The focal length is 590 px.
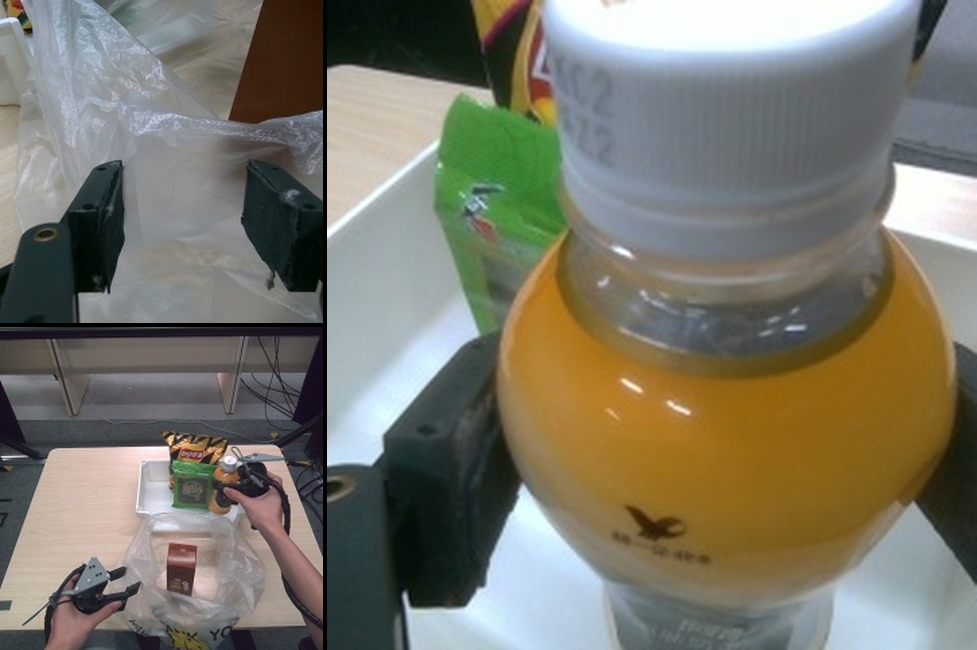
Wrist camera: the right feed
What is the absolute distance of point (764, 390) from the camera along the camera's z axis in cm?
6.0

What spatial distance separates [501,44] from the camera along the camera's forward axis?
0.186m

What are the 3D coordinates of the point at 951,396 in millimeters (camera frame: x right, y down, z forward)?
(37, 9, 73)

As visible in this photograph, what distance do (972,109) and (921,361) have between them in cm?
176.2

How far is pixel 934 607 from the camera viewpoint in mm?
212

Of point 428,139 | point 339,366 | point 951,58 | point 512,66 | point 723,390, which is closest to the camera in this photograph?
point 723,390

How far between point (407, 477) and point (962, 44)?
2.104m

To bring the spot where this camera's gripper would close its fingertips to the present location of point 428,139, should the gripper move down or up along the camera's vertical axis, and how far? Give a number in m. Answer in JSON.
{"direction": "up", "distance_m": 0.152}

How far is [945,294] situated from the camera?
9.08 inches

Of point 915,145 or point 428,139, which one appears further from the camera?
point 915,145

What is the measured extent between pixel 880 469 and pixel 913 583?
0.189 metres

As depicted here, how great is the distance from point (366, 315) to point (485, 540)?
0.245 m

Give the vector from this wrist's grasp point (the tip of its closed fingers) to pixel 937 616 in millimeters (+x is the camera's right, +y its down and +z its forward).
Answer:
(94, 98, 98)

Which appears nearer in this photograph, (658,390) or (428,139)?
(658,390)

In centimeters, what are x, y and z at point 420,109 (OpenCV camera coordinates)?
(-19.5, -18.2, 49.5)

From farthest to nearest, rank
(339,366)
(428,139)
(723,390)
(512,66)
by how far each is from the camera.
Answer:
1. (428,139)
2. (339,366)
3. (512,66)
4. (723,390)

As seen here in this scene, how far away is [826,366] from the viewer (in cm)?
6.1

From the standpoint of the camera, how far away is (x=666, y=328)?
2.42 inches

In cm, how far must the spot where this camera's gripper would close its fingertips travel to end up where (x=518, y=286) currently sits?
9.5

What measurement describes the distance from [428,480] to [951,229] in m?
0.341

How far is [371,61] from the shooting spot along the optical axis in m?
1.366

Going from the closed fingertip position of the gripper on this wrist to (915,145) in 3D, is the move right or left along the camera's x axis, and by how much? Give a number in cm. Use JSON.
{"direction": "right", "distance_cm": 64.9}

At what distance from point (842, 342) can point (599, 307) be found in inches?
1.04

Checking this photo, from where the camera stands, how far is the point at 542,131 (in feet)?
0.546

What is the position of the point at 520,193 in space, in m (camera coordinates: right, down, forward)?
(-0.038, -0.038, 0.168)

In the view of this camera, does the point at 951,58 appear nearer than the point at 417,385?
No

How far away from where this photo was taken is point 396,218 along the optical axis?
0.288 metres
